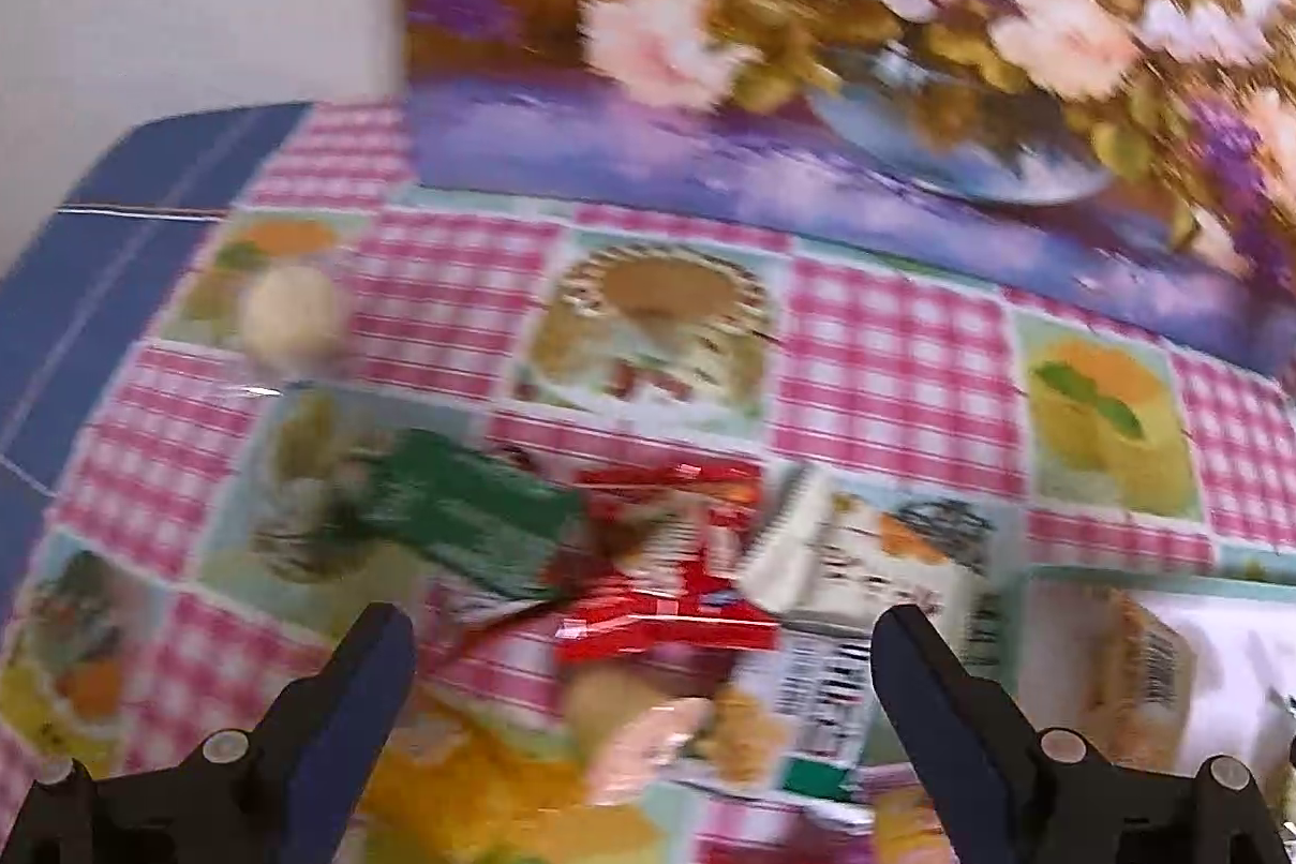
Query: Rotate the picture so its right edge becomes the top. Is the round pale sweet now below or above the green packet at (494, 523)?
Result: Below
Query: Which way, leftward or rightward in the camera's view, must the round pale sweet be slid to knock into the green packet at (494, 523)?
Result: Rightward
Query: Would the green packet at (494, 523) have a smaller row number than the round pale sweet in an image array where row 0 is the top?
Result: No
